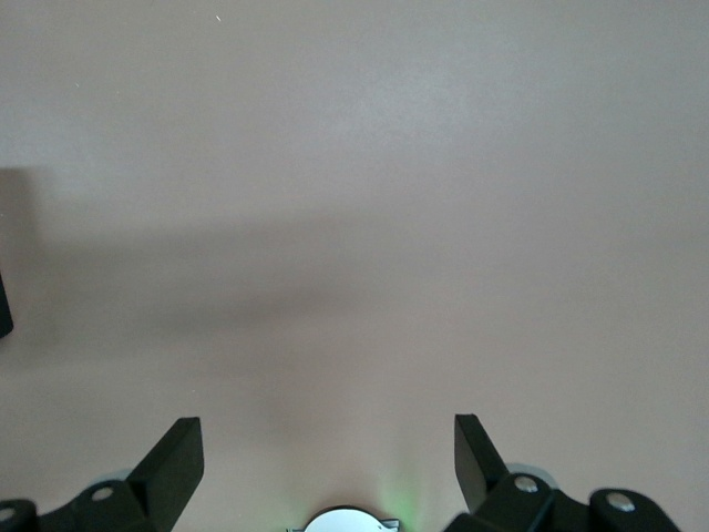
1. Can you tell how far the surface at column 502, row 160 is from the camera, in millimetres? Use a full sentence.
The range from the camera to the surface at column 502, row 160 is 571 mm.
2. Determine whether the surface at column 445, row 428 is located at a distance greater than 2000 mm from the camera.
nope
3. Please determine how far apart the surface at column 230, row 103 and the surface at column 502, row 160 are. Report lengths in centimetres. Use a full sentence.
The real-world distance between the surface at column 230, row 103 and the surface at column 502, row 160 is approximately 36.2 cm.
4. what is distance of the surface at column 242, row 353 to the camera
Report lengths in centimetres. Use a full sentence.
In this image, the depth of the surface at column 242, row 353 is roughly 63.2 cm.
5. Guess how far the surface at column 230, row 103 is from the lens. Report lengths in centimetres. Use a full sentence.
The camera sees the surface at column 230, row 103 at a depth of 54.6 cm.
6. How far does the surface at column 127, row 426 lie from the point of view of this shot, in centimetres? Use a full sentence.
Seen from the camera, the surface at column 127, row 426 lies at a depth of 65.9 cm.
